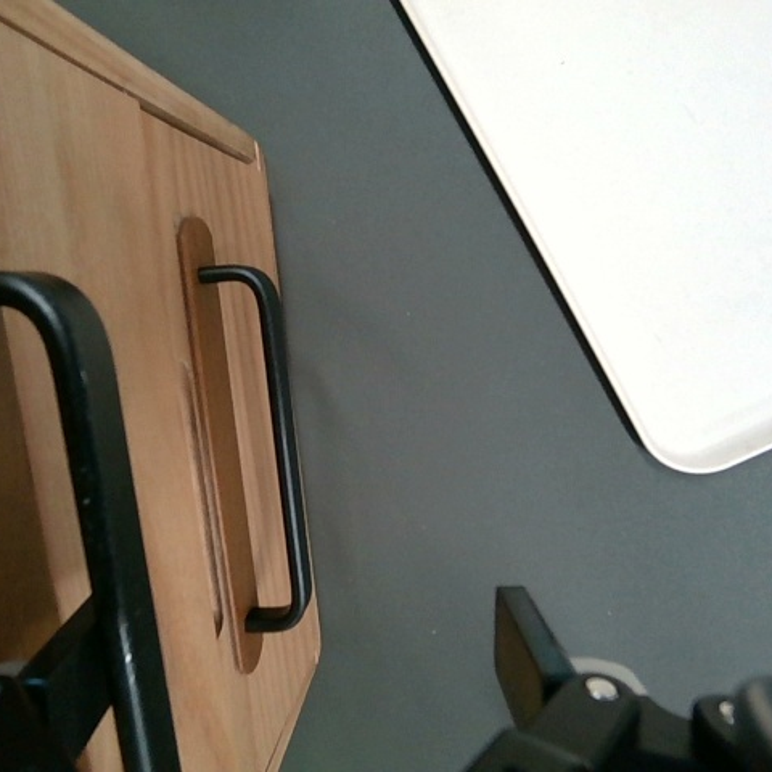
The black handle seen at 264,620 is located 145mm from the end effector's fingertips.
